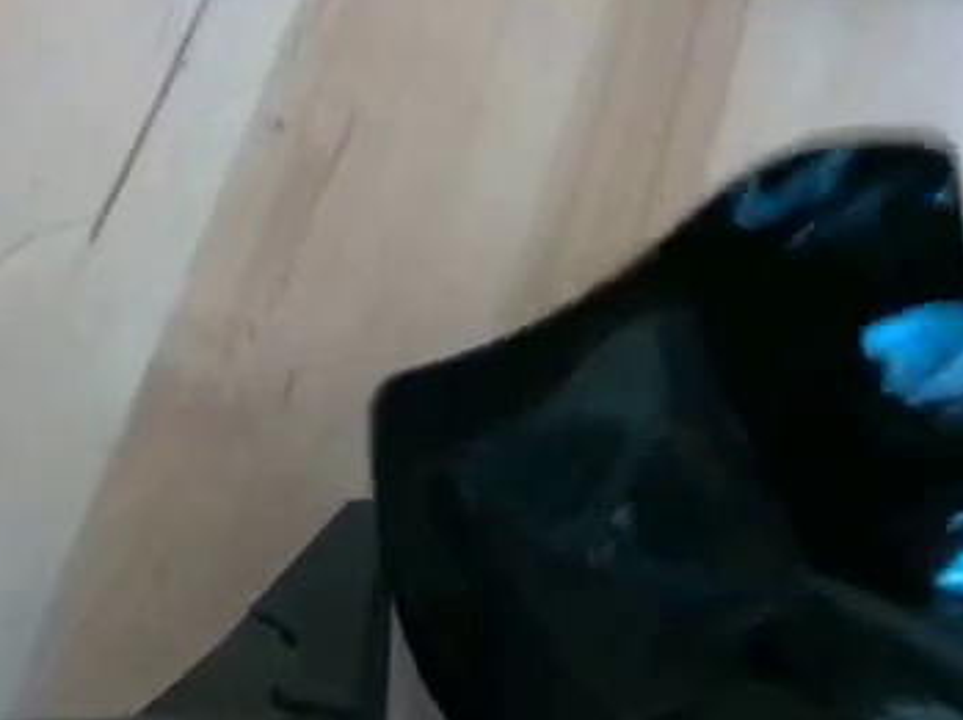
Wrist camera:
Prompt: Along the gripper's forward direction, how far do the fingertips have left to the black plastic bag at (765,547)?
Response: Roughly 13 mm ahead of the tips.

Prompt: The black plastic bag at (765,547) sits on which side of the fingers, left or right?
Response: Right, that's it.

